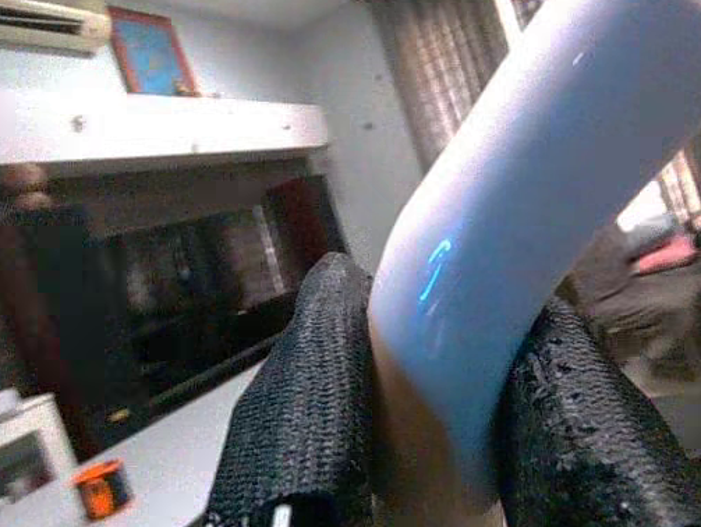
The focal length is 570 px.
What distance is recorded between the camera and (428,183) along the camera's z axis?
2.93 inches

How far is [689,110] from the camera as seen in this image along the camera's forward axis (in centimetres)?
6.4

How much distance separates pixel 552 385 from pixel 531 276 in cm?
1.3

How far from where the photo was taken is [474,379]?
6.9 centimetres

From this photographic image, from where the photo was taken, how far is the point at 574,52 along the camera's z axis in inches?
2.49

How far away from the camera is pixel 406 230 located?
0.241 feet

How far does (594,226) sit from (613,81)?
1.7 cm

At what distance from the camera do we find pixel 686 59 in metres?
0.062

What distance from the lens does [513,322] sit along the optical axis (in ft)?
0.221

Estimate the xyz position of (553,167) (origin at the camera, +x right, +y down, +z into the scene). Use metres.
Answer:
(0.024, -0.011, 0.064)

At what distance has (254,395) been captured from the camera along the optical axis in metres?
0.065

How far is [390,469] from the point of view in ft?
0.245

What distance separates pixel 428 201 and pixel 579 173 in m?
0.018

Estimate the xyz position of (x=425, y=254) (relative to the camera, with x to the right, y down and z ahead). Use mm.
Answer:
(9, -1, 69)

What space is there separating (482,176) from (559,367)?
2.4cm

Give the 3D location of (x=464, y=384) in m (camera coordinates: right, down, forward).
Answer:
(0.014, 0.015, 0.069)

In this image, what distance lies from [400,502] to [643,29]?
0.215ft
